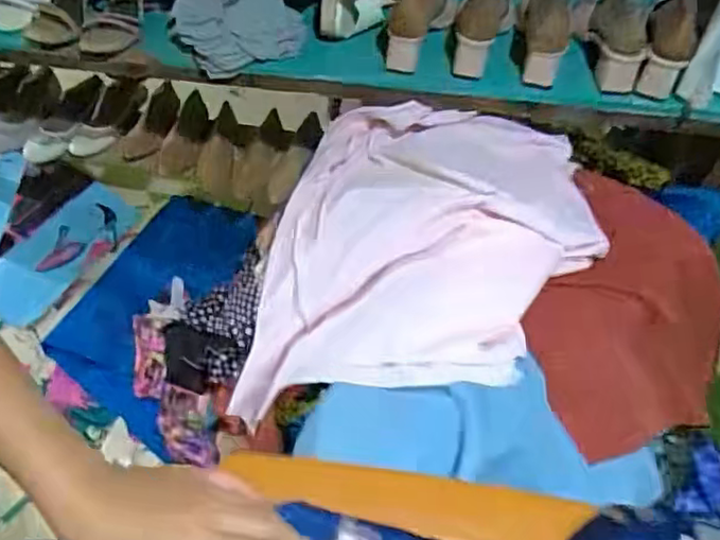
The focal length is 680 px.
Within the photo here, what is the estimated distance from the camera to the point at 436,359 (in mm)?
730

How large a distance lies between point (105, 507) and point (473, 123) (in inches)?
31.36

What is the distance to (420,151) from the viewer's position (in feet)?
3.45

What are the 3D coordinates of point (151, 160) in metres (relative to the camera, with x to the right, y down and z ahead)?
(-0.425, -0.222, 1.333)

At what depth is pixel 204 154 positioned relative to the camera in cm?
145.3

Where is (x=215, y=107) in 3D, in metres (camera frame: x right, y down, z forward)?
(-0.323, -0.364, 1.472)

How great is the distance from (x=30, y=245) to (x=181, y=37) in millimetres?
714

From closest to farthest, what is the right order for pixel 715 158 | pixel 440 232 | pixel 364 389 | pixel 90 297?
pixel 364 389, pixel 440 232, pixel 715 158, pixel 90 297

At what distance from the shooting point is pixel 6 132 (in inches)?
51.62

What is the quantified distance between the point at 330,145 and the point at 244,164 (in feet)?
1.30

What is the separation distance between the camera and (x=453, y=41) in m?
0.99

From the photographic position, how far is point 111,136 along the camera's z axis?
133.1 centimetres

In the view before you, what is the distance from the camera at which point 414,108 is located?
1.03 m

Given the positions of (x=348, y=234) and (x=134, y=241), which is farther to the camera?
(x=134, y=241)

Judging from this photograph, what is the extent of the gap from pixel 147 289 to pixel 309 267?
1.804ft

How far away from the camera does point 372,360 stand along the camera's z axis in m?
0.79

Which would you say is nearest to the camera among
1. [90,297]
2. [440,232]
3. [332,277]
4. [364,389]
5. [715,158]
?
[364,389]

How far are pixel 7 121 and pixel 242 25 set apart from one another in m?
0.65

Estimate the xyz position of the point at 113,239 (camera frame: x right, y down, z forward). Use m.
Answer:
(-0.558, -0.069, 1.492)

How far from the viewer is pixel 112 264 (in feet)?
4.78

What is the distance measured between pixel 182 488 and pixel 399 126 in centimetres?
75.2

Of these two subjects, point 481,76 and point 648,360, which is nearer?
point 648,360

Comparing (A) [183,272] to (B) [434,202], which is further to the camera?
(A) [183,272]
